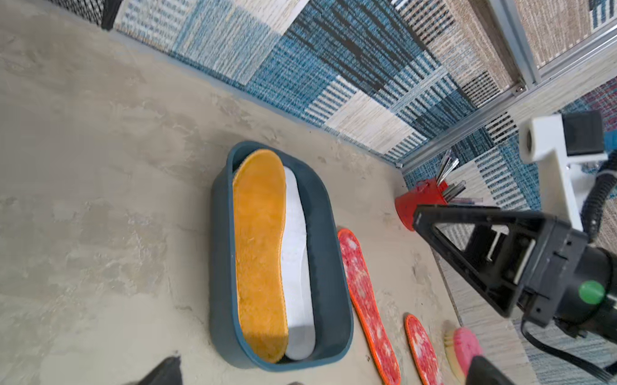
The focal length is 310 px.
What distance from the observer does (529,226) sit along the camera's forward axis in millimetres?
188

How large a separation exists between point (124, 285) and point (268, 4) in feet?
1.270

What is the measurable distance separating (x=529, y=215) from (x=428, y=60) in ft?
1.673

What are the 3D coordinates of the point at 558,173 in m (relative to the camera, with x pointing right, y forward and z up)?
(0.185, 0.214, 0.013)

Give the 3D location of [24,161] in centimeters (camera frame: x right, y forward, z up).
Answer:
(-23.8, 27.2, 2.4)

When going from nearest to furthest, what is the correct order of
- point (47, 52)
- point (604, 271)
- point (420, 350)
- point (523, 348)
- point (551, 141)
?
point (604, 271)
point (551, 141)
point (47, 52)
point (420, 350)
point (523, 348)

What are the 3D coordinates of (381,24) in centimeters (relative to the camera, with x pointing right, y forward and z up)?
(12.6, 51.9, 26.9)

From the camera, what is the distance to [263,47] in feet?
1.654

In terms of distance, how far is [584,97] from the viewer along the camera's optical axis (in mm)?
641

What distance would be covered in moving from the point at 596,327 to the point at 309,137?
0.491m

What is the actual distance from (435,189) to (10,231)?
26.87 inches

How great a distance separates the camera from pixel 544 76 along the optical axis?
2.244 feet

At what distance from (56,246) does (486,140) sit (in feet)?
2.837

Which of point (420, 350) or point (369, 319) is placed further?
point (420, 350)

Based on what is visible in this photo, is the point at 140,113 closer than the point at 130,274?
No

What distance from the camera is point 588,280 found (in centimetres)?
18.9

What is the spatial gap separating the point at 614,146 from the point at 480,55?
0.505 meters

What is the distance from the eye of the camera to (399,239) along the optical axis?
675mm

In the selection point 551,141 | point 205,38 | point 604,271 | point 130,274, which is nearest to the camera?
point 604,271

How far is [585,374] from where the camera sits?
56.5cm

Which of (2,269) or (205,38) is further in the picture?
(205,38)

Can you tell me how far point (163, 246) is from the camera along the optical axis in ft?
1.039

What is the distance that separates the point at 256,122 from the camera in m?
0.511
